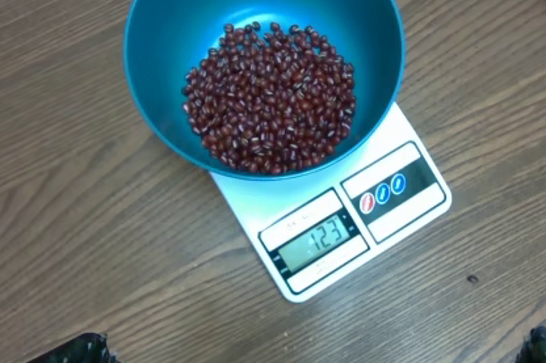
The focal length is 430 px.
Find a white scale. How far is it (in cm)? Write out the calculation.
Location: (324, 219)
Edge pixels: (252, 241), (421, 142)
Size in the image = √((421 - 252)² + (241 - 142)²) = 196 px
Physical size ≈ 15.1 cm
Distance from the camera = focal length · physical size / size in the image = 430 · 15.1 / 196 = 33.1 cm
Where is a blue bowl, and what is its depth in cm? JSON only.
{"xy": [188, 1], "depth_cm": 29.0}
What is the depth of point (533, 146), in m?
0.36
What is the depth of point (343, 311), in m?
0.33
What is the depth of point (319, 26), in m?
0.32
